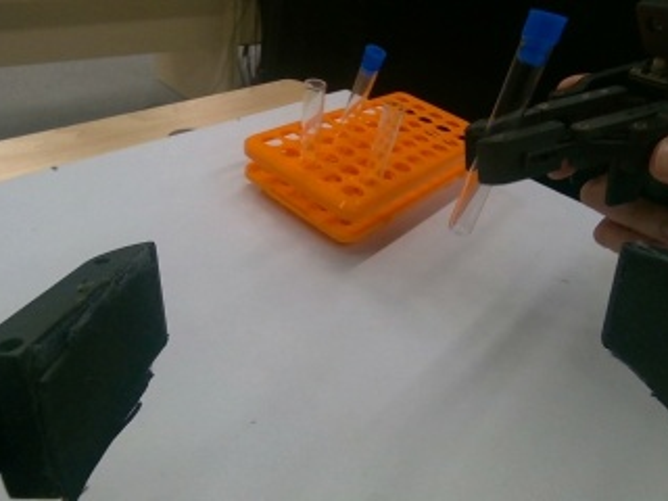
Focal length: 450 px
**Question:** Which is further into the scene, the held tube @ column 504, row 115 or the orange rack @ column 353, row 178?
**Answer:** orange rack

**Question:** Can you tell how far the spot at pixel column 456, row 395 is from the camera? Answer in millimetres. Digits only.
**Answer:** 274

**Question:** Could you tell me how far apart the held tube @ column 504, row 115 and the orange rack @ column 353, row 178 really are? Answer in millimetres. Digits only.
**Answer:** 160

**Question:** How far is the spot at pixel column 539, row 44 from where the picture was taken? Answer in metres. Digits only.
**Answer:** 0.194

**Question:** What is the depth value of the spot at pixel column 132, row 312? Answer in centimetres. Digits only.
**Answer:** 7.8

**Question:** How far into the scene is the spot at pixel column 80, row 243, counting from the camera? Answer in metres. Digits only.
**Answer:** 0.318

